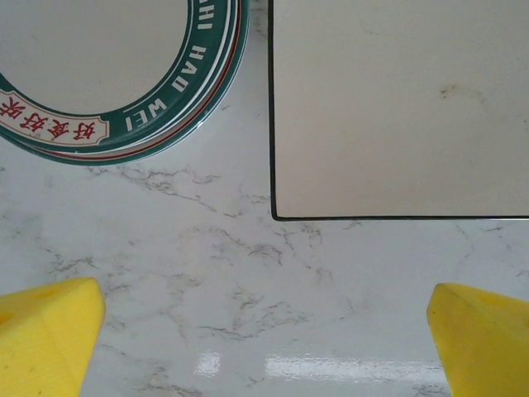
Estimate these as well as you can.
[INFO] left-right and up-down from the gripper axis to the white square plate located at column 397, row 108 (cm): 9.2 right and 1.4 up
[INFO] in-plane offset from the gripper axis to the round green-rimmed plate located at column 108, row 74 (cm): 10.3 left and 3.9 up
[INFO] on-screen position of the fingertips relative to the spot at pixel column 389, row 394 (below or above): above
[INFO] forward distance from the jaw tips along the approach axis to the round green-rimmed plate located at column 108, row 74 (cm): 14.9
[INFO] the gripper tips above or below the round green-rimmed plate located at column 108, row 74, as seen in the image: below
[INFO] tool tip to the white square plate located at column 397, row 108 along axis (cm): 16.6
